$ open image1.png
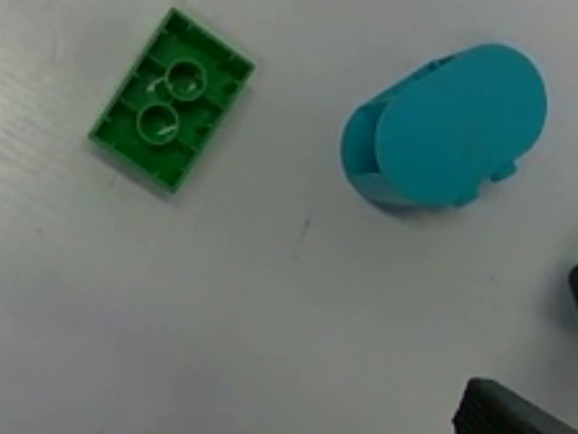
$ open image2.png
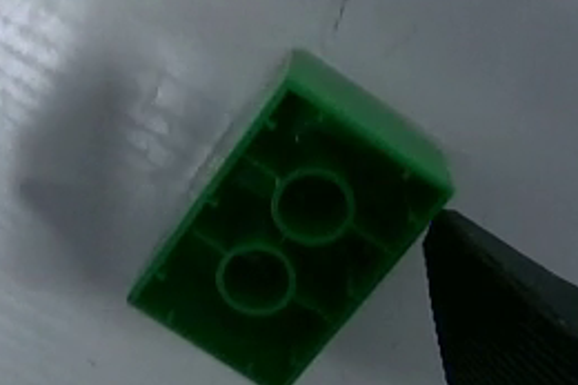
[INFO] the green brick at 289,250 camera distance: 13.9cm
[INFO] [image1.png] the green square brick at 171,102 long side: 4.8cm
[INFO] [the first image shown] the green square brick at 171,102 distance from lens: 31.0cm
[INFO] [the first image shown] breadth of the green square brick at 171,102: 3.2cm
